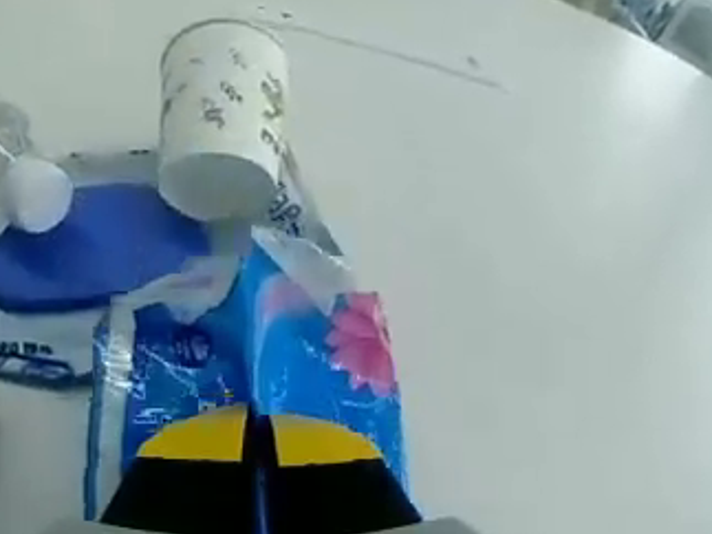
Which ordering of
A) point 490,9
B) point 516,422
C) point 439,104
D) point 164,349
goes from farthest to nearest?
1. point 490,9
2. point 439,104
3. point 516,422
4. point 164,349

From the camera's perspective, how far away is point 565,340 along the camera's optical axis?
22.6 cm

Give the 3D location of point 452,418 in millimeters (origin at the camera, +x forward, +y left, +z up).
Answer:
(187, -43, -63)

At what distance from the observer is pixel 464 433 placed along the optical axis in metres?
0.184

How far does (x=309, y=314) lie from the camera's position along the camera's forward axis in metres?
0.134

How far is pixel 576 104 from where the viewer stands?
1.413 feet

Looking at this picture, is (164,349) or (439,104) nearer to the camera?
(164,349)

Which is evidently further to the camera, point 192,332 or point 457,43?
point 457,43

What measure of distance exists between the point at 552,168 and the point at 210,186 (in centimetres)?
26.0

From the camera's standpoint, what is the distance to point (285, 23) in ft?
1.361

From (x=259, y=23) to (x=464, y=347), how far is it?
0.366 m

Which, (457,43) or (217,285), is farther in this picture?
(457,43)

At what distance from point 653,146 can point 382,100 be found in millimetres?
314

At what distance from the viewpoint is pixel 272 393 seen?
0.392ft

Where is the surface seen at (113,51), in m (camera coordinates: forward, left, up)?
(0.325, 0.201, 0.182)

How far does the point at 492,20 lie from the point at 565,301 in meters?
0.478

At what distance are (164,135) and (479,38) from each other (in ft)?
1.442

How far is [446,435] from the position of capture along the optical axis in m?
0.181

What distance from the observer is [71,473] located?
13.4 cm

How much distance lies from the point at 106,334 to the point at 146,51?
29.8 cm

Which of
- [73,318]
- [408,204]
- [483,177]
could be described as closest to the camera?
[73,318]

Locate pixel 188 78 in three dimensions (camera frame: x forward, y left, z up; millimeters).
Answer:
(188, 74, 85)

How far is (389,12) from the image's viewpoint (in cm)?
49.4
